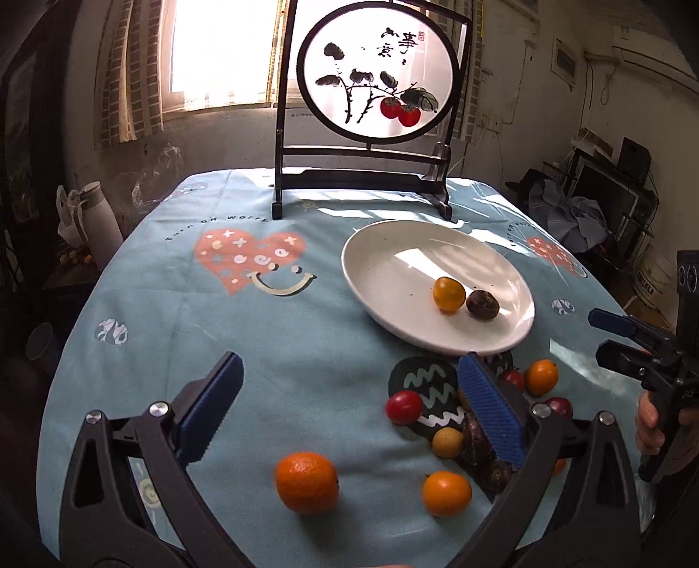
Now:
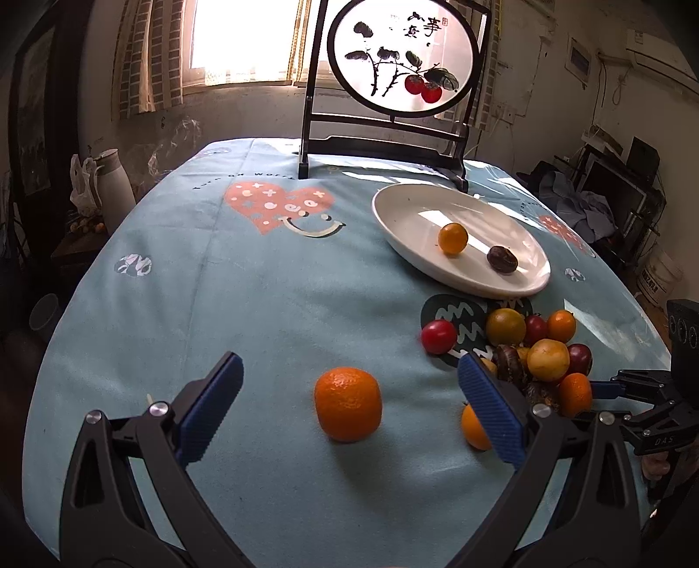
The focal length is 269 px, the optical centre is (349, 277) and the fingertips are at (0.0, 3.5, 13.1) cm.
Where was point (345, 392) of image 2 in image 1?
[303, 477]
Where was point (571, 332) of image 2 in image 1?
[553, 383]
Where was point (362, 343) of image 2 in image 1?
[328, 416]
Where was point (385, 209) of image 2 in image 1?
[358, 257]
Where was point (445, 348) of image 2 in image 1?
[411, 419]
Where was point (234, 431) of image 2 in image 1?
[212, 496]
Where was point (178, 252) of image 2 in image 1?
[151, 318]
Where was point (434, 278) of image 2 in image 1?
[405, 340]
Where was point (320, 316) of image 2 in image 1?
[287, 389]
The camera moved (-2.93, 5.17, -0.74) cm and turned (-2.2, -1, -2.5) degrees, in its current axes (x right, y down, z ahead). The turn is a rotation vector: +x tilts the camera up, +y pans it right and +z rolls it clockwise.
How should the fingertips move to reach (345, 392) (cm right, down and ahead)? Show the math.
Match in image 1: (303, 477)
Lens distortion: too large to triangulate
Depth ≈ 13.4 cm
Right of the camera ≈ -0.2 cm
Down from the camera ≈ 6.2 cm
Offset = (right, down, depth) - fingertips = (-0.2, 6.2, 13.4) - (0.0, 3.5, 13.1) = (-0.2, 2.7, 0.3) cm
Between the fingers? no
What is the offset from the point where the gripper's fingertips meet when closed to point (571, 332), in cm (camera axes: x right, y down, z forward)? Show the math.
Match in image 1: (553, 383)
Lens distortion: too large to triangulate
Depth ≈ 20.9 cm
Right of the camera ≈ 23.6 cm
Down from the camera ≈ 5.9 cm
Offset = (right, down, depth) - fingertips = (23.6, 5.9, 20.9) - (0.0, 3.5, 13.1) = (23.6, 2.4, 7.8) cm
Between the fingers? no
